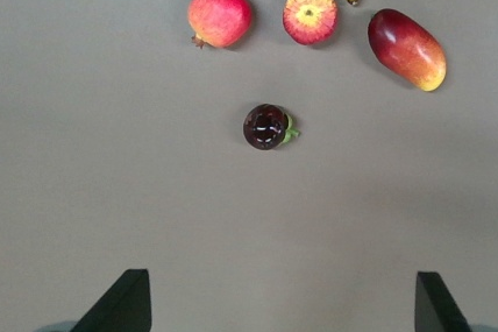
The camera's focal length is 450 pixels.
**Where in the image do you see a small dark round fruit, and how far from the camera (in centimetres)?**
(265, 127), 59.3 cm

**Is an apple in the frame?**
Yes.

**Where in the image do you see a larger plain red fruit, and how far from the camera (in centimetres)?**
(221, 15), 55.9 cm

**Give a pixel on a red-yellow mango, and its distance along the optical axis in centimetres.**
(407, 50), 56.1 cm

